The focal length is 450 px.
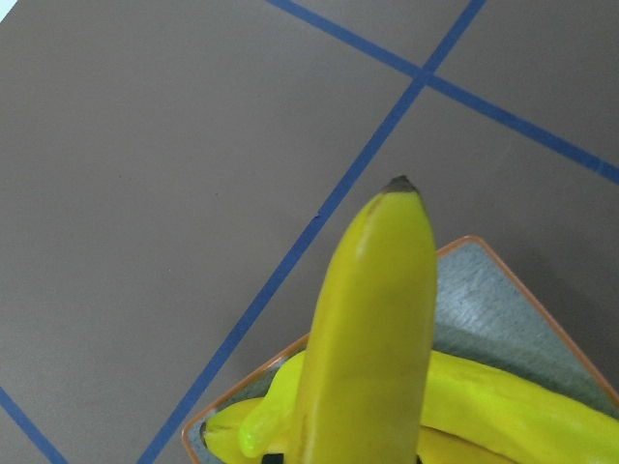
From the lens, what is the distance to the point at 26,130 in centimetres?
41.9

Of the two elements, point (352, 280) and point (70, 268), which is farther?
point (70, 268)

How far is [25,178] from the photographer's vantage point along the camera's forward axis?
408mm

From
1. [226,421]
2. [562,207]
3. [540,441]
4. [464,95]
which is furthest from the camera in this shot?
[464,95]

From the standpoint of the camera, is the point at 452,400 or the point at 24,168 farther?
the point at 24,168

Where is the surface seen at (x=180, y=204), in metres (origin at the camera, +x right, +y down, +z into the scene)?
(-0.106, -0.024, 0.368)

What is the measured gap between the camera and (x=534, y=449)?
21.1cm

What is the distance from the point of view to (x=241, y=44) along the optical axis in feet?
1.261

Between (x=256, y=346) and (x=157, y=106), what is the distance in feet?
0.734

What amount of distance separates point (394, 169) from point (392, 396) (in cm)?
23.4

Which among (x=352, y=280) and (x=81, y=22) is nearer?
(x=352, y=280)

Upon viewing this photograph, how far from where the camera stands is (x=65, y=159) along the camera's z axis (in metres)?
0.402

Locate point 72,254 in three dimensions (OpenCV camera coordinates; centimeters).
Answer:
(-20.2, 1.8, 38.2)

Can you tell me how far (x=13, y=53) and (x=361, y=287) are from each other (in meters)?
0.482

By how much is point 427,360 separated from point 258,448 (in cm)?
11.6

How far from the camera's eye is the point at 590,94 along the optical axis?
313 millimetres

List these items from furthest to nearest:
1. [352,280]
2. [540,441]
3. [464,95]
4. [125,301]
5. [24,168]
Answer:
[24,168] > [125,301] > [464,95] > [540,441] > [352,280]

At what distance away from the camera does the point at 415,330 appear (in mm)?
125

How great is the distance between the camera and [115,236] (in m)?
0.376

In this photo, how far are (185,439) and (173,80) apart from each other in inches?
11.41

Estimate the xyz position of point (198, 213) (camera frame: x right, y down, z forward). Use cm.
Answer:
(-8.9, -1.7, 36.2)

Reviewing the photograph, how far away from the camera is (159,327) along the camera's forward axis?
1.152ft

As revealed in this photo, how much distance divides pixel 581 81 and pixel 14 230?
1.558ft
